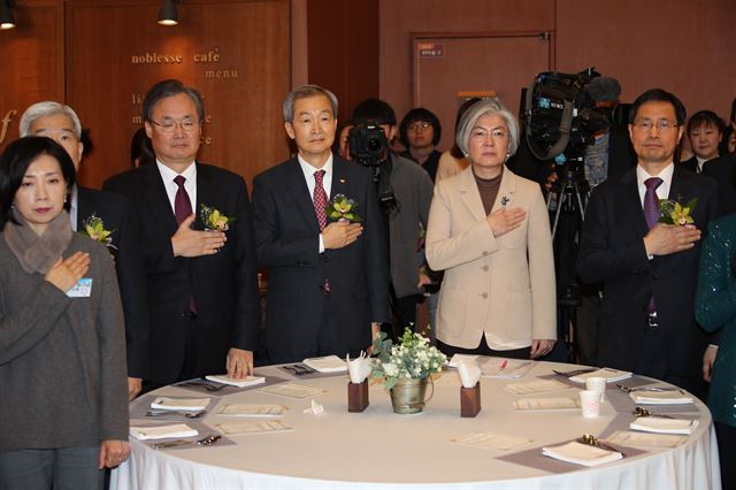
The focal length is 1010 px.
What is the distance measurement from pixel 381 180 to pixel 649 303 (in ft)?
4.74

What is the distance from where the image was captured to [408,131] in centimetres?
744

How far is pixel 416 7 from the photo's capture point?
9117mm

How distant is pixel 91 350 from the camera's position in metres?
2.74

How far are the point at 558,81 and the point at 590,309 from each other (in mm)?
1225

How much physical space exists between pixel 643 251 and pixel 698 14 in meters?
5.82

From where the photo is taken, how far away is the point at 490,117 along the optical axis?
13.5 ft

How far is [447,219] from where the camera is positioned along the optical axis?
4.22 meters

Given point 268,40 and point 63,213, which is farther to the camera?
point 268,40

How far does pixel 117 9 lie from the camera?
22.0 feet

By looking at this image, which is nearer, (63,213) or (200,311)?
(63,213)

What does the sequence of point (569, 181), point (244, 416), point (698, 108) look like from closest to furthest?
point (244, 416)
point (569, 181)
point (698, 108)

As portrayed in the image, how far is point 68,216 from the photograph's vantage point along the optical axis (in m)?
2.78

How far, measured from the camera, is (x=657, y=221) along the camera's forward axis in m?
3.97

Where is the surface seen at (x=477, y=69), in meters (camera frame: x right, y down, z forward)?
(0.99, -1.58, 9.09)

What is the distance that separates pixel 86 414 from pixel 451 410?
3.47 feet

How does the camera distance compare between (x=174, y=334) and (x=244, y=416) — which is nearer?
(x=244, y=416)

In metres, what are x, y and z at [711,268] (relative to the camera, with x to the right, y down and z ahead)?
(1.22, 0.08, 3.57)

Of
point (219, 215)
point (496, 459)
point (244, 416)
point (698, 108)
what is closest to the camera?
point (496, 459)

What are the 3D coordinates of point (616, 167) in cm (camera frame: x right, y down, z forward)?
(128, -40, 520)

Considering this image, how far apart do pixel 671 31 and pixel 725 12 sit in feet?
1.62

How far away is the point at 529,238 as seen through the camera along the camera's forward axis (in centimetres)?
415

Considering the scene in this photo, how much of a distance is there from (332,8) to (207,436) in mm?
4840
